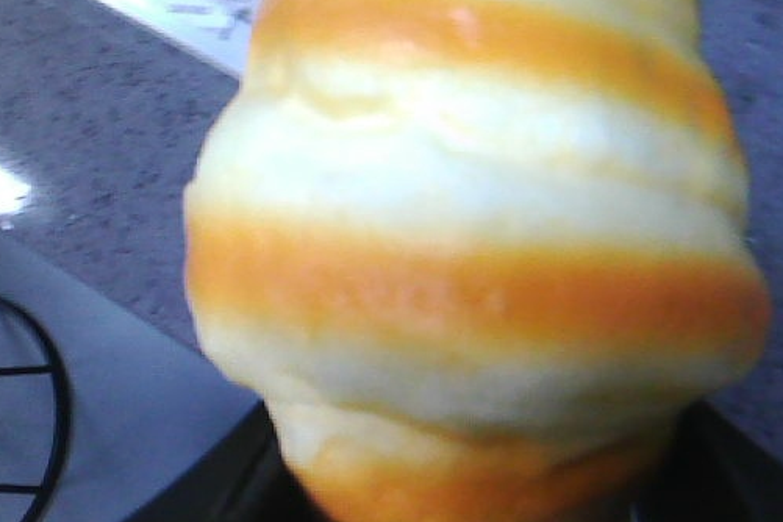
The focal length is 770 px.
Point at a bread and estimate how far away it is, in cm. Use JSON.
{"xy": [469, 261], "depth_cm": 7.6}
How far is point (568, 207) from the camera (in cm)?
7.7
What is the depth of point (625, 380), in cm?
8.2
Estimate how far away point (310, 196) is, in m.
0.078
